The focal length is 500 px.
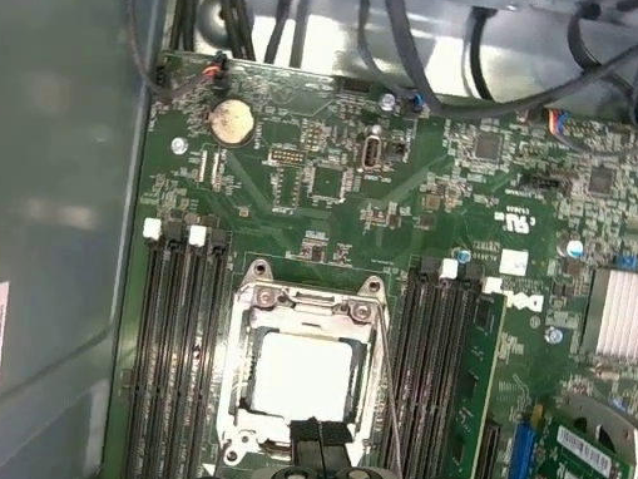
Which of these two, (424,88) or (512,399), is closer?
(424,88)

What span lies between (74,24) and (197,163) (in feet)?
0.305

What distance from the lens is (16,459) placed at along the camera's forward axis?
0.156m

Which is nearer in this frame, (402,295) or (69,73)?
(69,73)

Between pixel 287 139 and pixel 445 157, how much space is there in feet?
0.255

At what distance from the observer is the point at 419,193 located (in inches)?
9.70

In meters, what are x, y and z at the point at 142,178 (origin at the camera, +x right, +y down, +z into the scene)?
(-0.085, -0.029, 0.236)

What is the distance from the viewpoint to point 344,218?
0.244 meters

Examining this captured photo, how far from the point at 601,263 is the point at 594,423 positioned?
8.3 centimetres

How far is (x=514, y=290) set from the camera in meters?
0.252

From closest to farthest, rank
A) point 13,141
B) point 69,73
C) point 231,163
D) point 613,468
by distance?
1. point 13,141
2. point 69,73
3. point 613,468
4. point 231,163

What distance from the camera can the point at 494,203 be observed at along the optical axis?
0.249m

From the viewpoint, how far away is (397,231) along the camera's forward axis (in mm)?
246

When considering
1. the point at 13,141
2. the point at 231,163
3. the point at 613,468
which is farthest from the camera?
the point at 231,163

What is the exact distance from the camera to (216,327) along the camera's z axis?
0.782 ft

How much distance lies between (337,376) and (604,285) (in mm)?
137

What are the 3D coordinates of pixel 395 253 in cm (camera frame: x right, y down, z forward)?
(3.7, 0.7, 24.7)

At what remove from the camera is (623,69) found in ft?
0.816

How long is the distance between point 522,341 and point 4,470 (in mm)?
228

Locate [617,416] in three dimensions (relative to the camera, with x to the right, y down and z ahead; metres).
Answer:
(0.118, 0.070, 0.198)

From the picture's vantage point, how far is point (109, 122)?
0.194 metres

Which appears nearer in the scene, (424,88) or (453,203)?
(424,88)

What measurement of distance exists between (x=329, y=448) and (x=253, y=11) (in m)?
0.213
